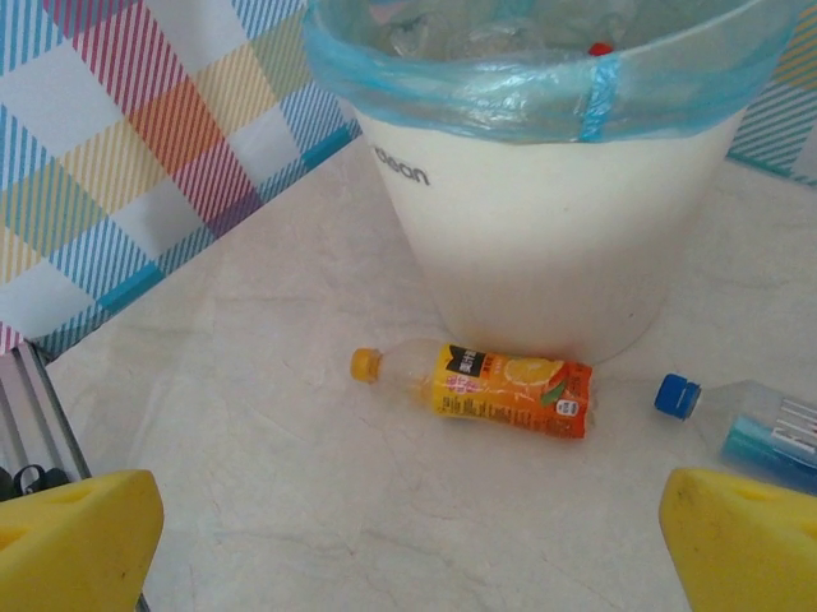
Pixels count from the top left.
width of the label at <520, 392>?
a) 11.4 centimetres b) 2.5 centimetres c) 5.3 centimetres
c)

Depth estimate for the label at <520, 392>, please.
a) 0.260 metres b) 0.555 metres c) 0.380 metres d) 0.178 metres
c)

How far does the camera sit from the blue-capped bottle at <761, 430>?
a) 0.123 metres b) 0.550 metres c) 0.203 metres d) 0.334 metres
d)

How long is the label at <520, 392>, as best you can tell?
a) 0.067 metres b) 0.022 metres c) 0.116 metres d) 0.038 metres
c)

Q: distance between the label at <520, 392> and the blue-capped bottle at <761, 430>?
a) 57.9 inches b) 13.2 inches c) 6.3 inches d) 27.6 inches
c)

